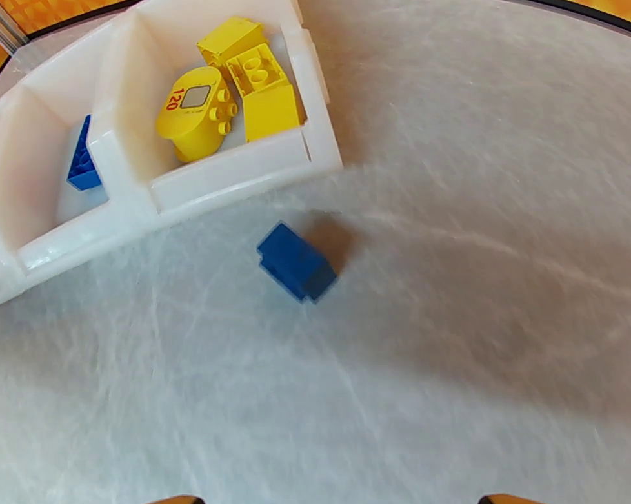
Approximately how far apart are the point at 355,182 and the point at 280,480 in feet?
0.565

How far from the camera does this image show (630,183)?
8.48 inches

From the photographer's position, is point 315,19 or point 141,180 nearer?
point 141,180

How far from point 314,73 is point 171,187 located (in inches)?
3.89

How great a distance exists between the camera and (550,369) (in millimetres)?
191

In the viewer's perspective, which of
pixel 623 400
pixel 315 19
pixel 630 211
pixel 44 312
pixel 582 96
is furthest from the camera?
pixel 315 19

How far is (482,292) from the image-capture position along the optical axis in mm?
214

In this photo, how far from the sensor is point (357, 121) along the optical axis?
0.272 m

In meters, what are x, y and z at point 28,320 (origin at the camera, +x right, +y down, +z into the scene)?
(-0.227, 0.048, 0.279)

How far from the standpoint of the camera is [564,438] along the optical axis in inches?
6.90

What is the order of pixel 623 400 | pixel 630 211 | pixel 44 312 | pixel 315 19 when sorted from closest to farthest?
pixel 623 400 → pixel 630 211 → pixel 44 312 → pixel 315 19

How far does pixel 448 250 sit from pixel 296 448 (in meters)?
0.132

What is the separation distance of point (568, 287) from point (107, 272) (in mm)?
289

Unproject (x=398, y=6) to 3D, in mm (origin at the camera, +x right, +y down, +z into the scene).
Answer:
(67, -209, 313)

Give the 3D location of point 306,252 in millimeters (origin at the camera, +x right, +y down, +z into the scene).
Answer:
(-4, 1, 210)

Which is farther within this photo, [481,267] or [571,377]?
[481,267]

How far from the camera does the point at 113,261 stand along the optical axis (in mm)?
276

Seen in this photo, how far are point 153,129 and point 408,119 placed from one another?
0.539 feet

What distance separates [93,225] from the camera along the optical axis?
23.7cm

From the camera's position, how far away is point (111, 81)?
234 mm

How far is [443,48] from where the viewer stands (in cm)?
28.4

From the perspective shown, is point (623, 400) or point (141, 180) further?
point (141, 180)

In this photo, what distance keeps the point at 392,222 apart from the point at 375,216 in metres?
0.011
